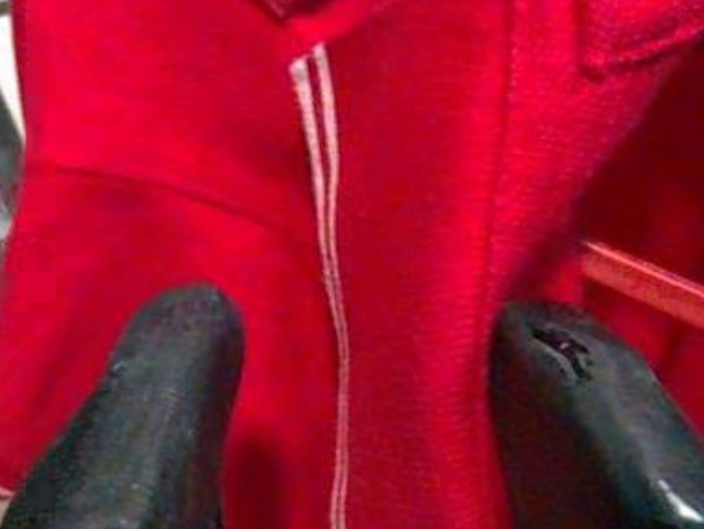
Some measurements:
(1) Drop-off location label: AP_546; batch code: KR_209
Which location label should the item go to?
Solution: AP_546
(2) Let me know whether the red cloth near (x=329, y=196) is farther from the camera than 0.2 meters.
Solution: No
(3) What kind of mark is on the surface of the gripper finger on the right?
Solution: A ragged tear or hole near the tip
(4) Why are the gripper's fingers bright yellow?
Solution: They aren't yellow; they're black.
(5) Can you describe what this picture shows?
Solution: A close-up of red fabric with a pair of thin pale strips running down it, and two dark gripper fingers reaching in from the bottom.
